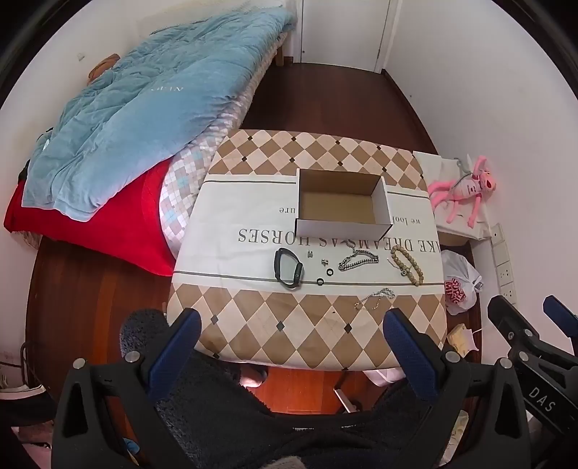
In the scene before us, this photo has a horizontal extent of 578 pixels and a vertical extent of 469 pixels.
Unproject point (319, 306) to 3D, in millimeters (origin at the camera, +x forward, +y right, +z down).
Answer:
(385, 53, 110)

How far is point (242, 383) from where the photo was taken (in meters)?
0.606

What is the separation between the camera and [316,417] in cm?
31.5

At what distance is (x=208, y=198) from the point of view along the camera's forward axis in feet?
1.564

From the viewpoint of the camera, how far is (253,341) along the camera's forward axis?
357 millimetres

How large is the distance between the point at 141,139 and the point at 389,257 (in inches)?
23.69

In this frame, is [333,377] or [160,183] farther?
[333,377]

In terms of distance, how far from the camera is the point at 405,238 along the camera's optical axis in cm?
44.1

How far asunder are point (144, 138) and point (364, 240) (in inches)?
21.13

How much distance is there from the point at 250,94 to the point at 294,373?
1071 millimetres

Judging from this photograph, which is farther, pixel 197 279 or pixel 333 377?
pixel 333 377

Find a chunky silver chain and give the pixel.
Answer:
(357, 260)

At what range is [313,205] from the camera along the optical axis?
46.7 cm

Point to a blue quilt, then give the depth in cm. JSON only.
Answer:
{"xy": [137, 108], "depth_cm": 37.3}

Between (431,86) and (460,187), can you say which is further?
(431,86)

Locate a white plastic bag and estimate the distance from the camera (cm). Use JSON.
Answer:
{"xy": [461, 281], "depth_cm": 67.6}

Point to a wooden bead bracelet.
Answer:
(407, 265)

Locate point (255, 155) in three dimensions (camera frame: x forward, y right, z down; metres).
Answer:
(0.530, -0.089, -0.229)

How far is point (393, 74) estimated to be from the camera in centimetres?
146.6

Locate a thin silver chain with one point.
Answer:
[383,293]

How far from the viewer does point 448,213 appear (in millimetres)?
763

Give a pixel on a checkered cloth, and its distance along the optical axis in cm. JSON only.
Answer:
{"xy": [253, 318], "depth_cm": 37.5}

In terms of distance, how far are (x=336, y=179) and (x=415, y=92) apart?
154.8cm
